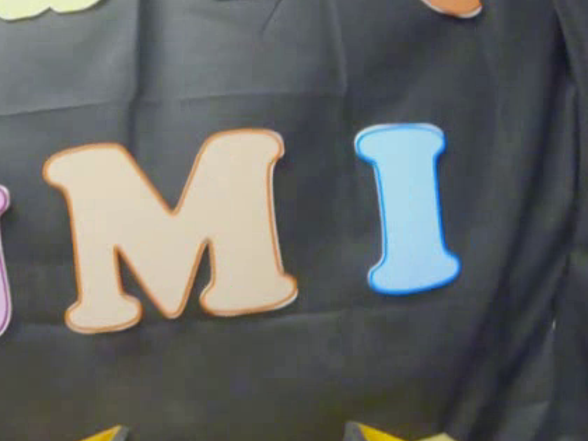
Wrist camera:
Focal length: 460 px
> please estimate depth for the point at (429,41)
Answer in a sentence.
The point at (429,41) sits about 80.3 centimetres away.
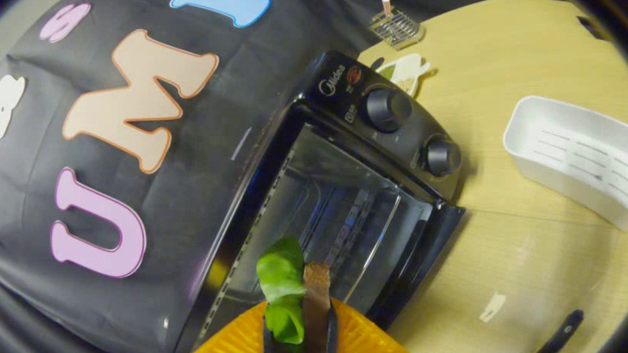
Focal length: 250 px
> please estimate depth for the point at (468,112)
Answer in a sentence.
The point at (468,112) sits about 27.5 centimetres away.
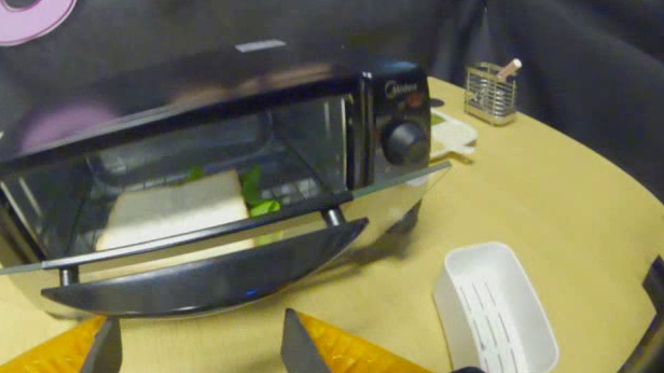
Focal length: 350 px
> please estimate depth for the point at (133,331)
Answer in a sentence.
The point at (133,331) sits about 25.4 centimetres away.
